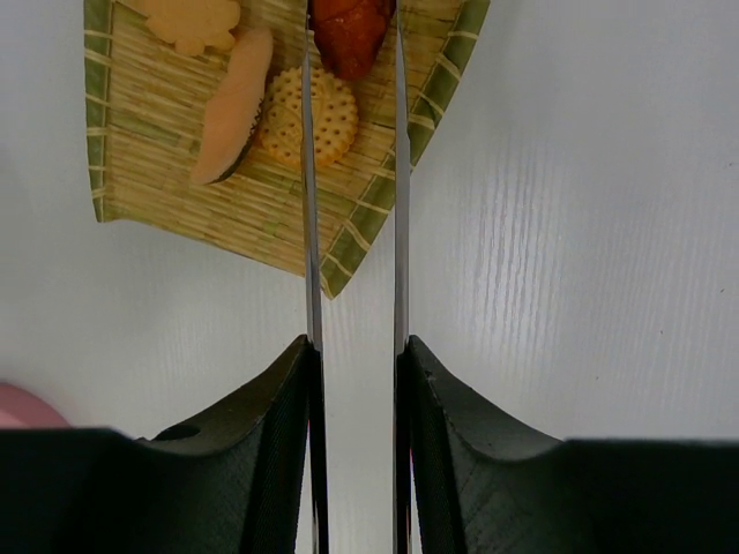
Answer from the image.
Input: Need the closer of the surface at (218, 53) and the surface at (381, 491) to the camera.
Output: surface at (218, 53)
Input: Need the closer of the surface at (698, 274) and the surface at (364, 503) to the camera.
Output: surface at (698, 274)
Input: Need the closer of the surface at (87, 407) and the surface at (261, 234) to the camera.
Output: surface at (261, 234)
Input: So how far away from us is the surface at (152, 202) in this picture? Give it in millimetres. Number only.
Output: 219
